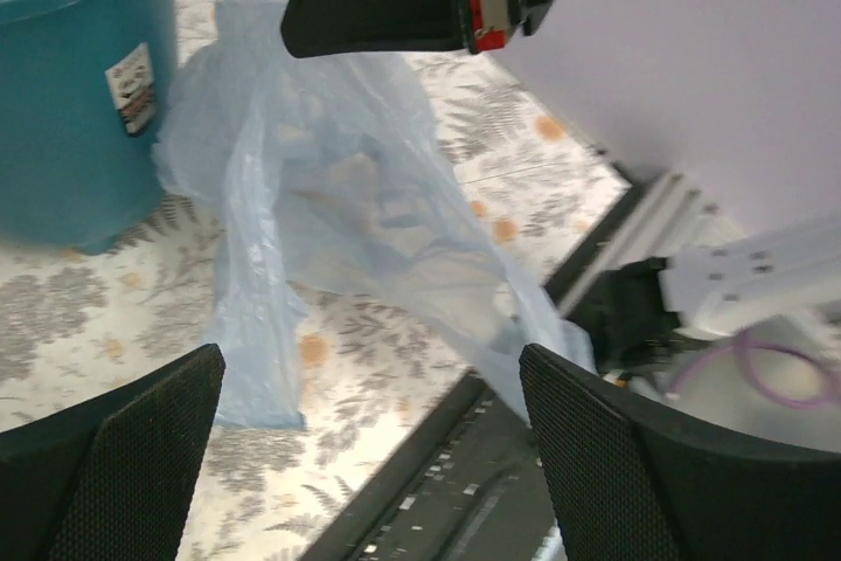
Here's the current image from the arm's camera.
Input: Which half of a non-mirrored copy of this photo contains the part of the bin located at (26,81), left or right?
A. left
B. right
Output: A. left
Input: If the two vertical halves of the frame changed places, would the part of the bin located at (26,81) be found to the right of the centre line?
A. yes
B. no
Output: A. yes
